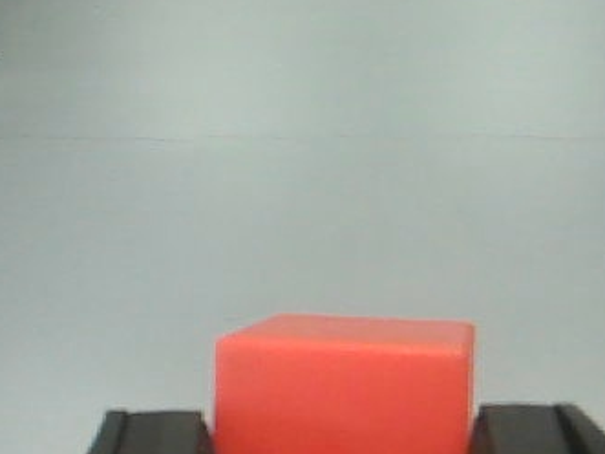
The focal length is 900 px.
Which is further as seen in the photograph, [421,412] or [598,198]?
[598,198]

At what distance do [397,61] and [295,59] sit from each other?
24.7 cm

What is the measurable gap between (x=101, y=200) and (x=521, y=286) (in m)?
0.835

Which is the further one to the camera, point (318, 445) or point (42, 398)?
point (42, 398)

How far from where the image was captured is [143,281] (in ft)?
5.273

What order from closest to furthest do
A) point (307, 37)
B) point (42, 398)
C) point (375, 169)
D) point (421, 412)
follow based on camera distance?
point (421, 412) < point (42, 398) < point (375, 169) < point (307, 37)

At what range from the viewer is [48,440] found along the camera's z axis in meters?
1.321

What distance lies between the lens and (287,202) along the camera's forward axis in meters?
1.746

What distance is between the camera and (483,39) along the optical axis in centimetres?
211.9

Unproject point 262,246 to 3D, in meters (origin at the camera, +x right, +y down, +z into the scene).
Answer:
(-0.073, 0.035, 1.660)

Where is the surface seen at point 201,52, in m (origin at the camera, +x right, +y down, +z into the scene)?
(-0.250, -0.437, 2.271)

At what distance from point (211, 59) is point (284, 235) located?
0.715 meters

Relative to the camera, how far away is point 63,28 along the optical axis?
8.111 ft

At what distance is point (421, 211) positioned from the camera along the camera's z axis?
1.668 meters

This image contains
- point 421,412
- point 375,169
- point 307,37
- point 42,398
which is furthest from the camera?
point 307,37

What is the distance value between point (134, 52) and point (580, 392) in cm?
148.2

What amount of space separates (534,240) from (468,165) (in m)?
0.246

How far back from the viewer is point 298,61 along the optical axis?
2.147m

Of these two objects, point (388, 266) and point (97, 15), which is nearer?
point (388, 266)

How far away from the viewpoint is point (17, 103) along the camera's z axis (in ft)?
7.098

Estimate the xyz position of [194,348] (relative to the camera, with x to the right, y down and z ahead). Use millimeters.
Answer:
(-171, 194, 1448)

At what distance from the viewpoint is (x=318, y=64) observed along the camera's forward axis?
2.117 m

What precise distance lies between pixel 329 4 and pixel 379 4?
13.1 centimetres
